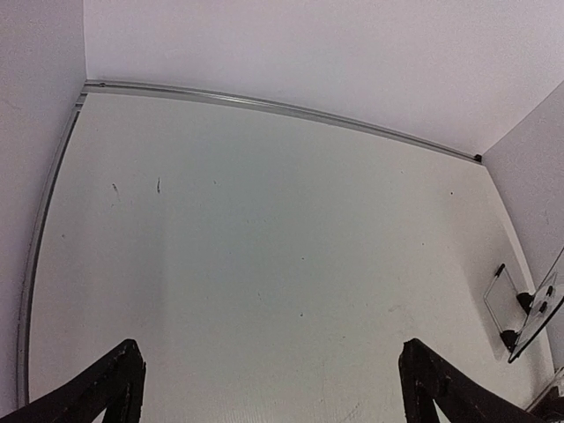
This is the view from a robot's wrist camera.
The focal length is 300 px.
Query: How far back from the lens is the metal rail located at 264,104? In m, please. Roughly is fine.
Result: 0.59 meters
Query: Guess how far the surface at 193,131 is from the lens. In m, please. Roughly is fine.
Result: 0.47 meters
Query: Compared with the surface at 466,38, is the surface at 402,348 farther from the camera? Return a boolean.
Result: false
Query: what is distance of the surface at 223,149 to the camera
In m, please. Roughly is fine.
Result: 0.48 meters
